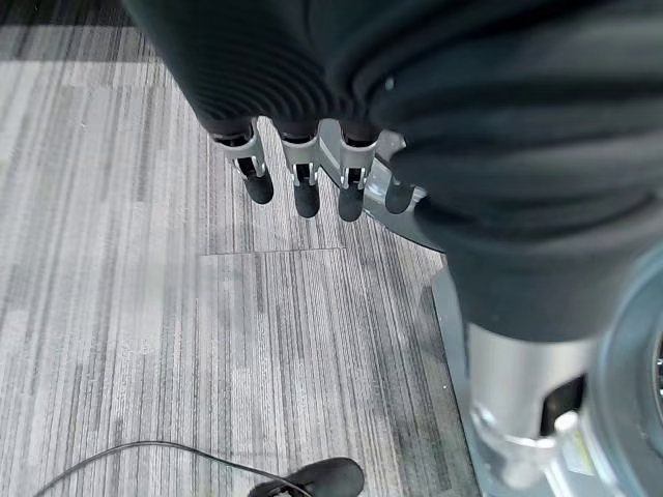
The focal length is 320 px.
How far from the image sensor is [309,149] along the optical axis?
126 mm

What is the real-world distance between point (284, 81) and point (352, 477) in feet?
1.765

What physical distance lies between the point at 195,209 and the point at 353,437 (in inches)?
19.29

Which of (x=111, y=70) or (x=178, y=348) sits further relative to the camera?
(x=111, y=70)

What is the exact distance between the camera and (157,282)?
0.550 meters

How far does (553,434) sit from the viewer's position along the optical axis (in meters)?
0.069

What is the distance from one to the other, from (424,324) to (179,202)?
513 mm

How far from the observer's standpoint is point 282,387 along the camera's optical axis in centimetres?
52.0

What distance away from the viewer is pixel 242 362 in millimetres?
525

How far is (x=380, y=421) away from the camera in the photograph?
0.524 metres

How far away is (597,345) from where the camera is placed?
0.317m

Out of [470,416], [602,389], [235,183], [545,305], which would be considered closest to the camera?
[545,305]

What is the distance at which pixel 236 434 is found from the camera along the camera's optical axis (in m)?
0.488

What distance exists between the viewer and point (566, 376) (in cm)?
6.0

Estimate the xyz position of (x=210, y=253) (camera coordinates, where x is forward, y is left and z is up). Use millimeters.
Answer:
(584, 230, 26)

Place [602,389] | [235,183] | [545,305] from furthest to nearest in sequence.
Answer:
[235,183] → [602,389] → [545,305]

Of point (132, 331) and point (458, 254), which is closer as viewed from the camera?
point (458, 254)

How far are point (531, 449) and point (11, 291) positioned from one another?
0.710m

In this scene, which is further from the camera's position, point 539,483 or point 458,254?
point 539,483

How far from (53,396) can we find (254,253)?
360 millimetres

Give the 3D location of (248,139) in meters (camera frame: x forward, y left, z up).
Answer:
(0.123, 0.034, 0.049)

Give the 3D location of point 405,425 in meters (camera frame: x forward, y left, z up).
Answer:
(0.528, -0.111, -0.258)

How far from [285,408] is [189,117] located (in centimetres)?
61.7
